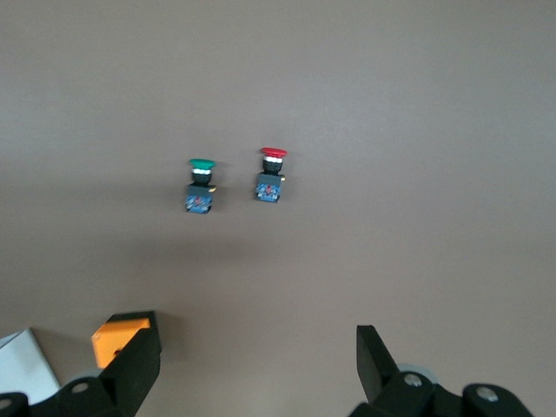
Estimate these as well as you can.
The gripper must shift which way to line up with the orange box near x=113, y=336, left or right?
To grasp the orange box near x=113, y=336, the jaws have to slide left.
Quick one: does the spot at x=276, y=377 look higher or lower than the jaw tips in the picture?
In the picture, the spot at x=276, y=377 appears lower than the jaw tips.
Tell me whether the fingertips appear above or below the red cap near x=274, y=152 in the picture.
In the picture, the fingertips are below the red cap near x=274, y=152.
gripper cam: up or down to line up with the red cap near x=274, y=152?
Seen from the hand camera, aiming at the red cap near x=274, y=152 calls for a shift up.
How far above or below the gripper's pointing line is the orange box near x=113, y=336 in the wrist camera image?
In the gripper's frame, the orange box near x=113, y=336's up/down displacement from the approach line is 16.6 cm down.
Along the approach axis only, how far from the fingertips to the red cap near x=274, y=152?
The gripper's remaining advance to be level with the red cap near x=274, y=152 is 34.1 cm.
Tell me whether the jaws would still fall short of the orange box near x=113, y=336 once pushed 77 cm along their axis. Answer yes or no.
no
